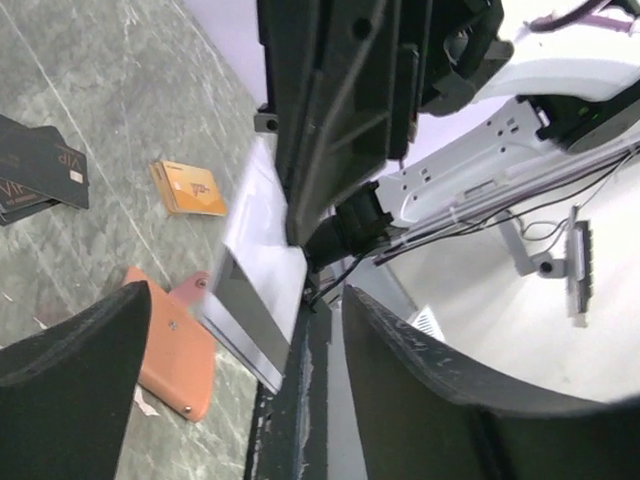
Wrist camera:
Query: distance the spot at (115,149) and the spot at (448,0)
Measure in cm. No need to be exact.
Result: 30 centimetres
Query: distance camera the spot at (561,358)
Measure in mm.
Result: The depth is 1620 millimetres.
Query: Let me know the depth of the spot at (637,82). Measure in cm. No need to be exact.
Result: It's roughly 44 centimetres from the lens.
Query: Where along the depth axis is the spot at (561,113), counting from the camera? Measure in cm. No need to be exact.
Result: It's about 50 centimetres away.
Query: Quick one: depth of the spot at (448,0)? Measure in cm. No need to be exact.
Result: I'd estimate 28 centimetres.
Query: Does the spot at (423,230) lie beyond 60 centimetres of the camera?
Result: yes
